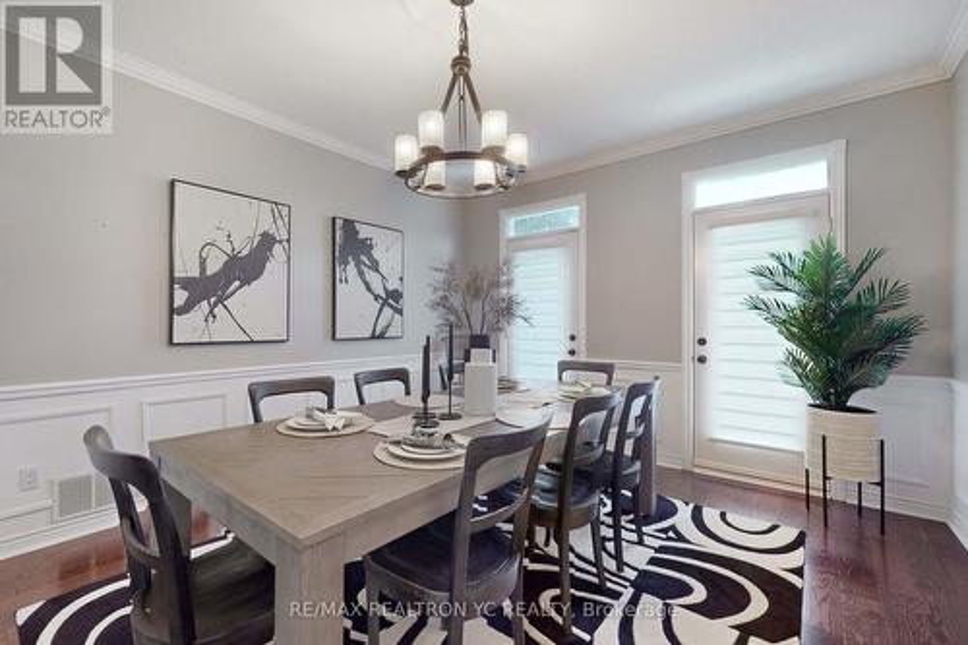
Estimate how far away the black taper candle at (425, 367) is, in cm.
171.7
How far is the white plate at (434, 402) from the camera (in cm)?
230.7
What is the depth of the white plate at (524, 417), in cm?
196.1
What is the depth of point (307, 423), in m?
1.77
